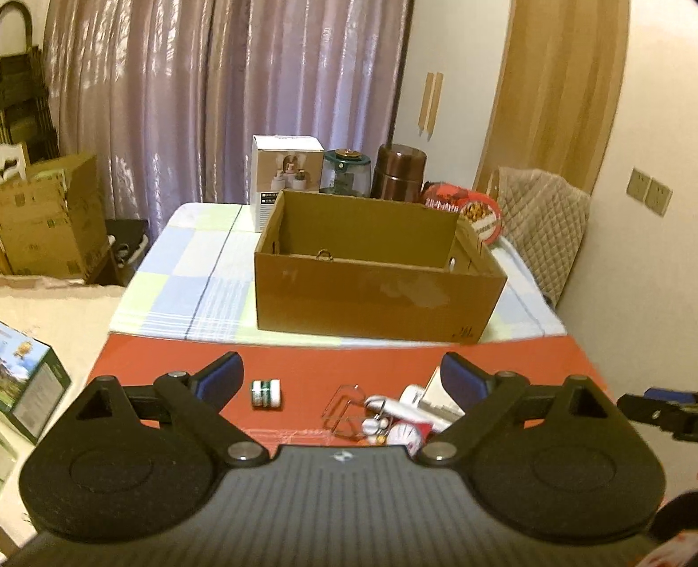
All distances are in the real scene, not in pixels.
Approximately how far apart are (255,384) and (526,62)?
92.2cm

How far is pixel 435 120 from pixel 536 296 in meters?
0.723

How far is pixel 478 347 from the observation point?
485 millimetres

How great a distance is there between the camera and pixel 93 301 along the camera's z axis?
77.5cm

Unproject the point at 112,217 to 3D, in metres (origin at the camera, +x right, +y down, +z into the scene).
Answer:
(-1.315, -0.359, 1.481)

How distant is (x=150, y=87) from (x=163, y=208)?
645 millimetres

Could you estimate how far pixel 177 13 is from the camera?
955 millimetres

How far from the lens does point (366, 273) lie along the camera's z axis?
0.400 metres

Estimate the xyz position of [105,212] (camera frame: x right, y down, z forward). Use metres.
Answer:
(-1.350, -0.387, 1.452)

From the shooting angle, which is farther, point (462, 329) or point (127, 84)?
point (127, 84)

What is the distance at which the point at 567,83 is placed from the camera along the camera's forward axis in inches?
25.87

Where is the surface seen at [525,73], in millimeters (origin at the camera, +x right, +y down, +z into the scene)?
(460, -539, 640)

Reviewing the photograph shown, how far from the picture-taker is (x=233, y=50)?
1110 mm

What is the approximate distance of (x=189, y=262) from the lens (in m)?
0.554

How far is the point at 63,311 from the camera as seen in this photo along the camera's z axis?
0.709 m

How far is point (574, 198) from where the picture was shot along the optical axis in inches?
32.32

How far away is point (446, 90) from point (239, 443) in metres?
1.154

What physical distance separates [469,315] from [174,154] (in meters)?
1.526

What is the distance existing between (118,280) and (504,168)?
1.526 metres

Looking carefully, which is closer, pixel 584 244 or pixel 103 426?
pixel 103 426

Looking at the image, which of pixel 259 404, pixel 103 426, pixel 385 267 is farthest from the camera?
pixel 385 267

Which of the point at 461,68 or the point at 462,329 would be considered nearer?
the point at 462,329

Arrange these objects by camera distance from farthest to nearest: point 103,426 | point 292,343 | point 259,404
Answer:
point 292,343 > point 259,404 > point 103,426
